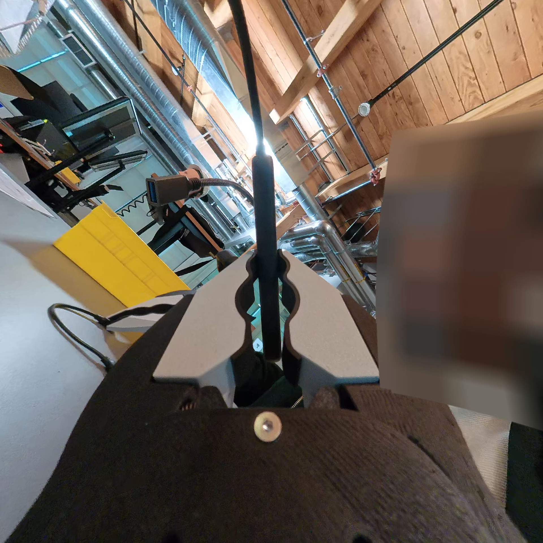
Find the distance between the blue insert @ (x=152, y=191) and the camera.
[1] 0.7 m
[2] 0.3 m
[3] 0.5 m
Answer: [2] 0.3 m
what is distance of the spot at pixel (x=12, y=184) to the camera
[1] 0.3 m
[2] 0.5 m
Answer: [2] 0.5 m
What's nearer the camera in this picture, the spot at pixel (x=372, y=54) or the slim black hub @ (x=264, y=211)?
[1] the slim black hub @ (x=264, y=211)
[2] the spot at pixel (x=372, y=54)
Answer: [1] the slim black hub @ (x=264, y=211)
what is the distance from camera to the spot at pixel (x=379, y=145) minus the distance to the yellow bin @ (x=117, y=258)
[1] 2.2 m
[2] 3.7 m
Answer: [1] 2.2 m
